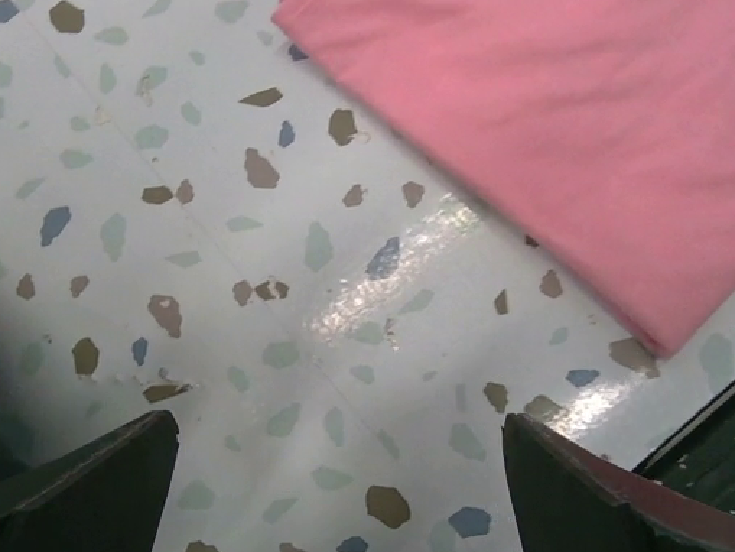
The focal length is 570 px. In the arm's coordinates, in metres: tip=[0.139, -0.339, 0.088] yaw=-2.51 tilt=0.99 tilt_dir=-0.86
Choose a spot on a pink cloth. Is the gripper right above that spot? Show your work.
Pink cloth: pixel (637, 122)
Spot straight below the gripper: (368, 424)
Offset right in the image ≈ 0.106 m
Offset up in the image ≈ 0.116 m
Image right, in the arm's axes = (cos(yaw), sin(yaw)) = (cos(-2.51), sin(-2.51)) = (-0.807, -0.590)
Image up, in the arm's axes = (-sin(yaw), cos(yaw)) = (0.590, -0.807)
Move = offset right × image right + offset up × image up = 0.106 × (-0.807, -0.590) + 0.116 × (0.590, -0.807) = (-0.017, -0.156) m
New position = tip + move = (0.139, -0.339) + (-0.017, -0.156) = (0.122, -0.495) m
Length of the move = √((-0.017)² + (-0.156)²) = 0.157 m
Lined up (within 0.02 m)? 0.157 ≥ 0.02, so no
